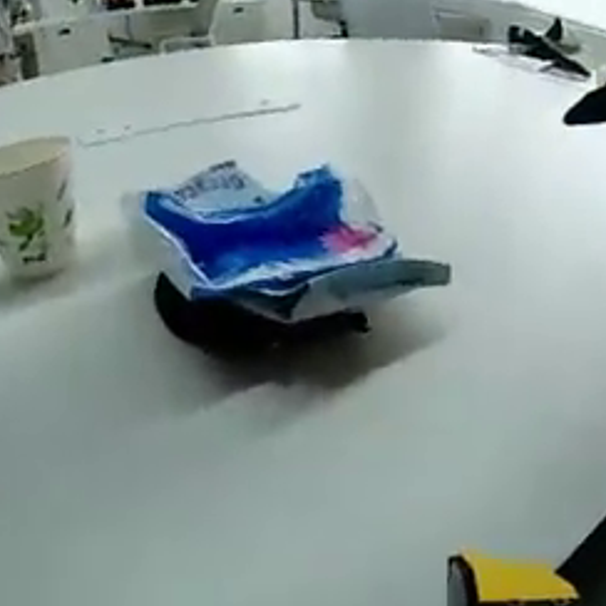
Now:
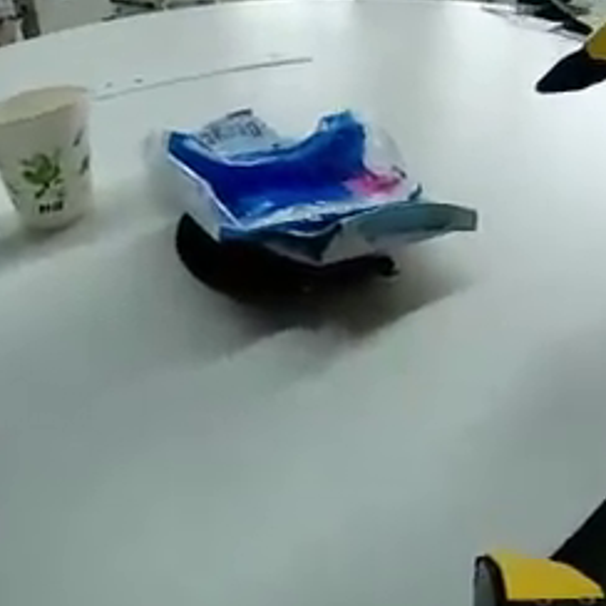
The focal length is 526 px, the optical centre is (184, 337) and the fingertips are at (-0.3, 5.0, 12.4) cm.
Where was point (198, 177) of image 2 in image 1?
[173, 237]
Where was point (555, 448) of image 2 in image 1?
[529, 493]
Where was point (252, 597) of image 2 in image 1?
out of view
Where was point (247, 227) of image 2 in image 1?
[218, 286]
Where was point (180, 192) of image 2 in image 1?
[156, 250]
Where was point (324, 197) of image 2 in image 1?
[297, 254]
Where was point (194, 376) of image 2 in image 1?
[174, 425]
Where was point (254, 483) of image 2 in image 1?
[226, 531]
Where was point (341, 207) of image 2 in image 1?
[314, 264]
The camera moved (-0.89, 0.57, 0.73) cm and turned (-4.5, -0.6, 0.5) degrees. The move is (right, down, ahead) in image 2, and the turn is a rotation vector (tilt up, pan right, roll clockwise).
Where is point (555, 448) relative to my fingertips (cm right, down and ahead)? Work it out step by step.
Match in image 1: (529, 493)
Lens distortion: too large to triangulate
Depth by eye ≈ 17.8 cm
Right of the camera ≈ 15.7 cm
Down from the camera ≈ 4.7 cm
From the fingertips = (right, down, depth) − fingertips = (15.7, 4.7, 17.8) − (-0.3, 5.0, 12.4) = (16.0, -0.3, 5.4) cm
Between the fingers? no
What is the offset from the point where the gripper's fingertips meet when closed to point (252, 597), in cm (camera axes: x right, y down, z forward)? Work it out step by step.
Match in image 1: out of view, so can't triangulate
Depth by eye ≈ 15.6 cm
Right of the camera ≈ 2.2 cm
Down from the camera ≈ 8.5 cm
From the fingertips = (right, down, depth) − fingertips = (2.2, 8.5, 15.6) − (-0.3, 5.0, 12.4) = (2.5, 3.5, 3.2) cm
Between the fingers? no
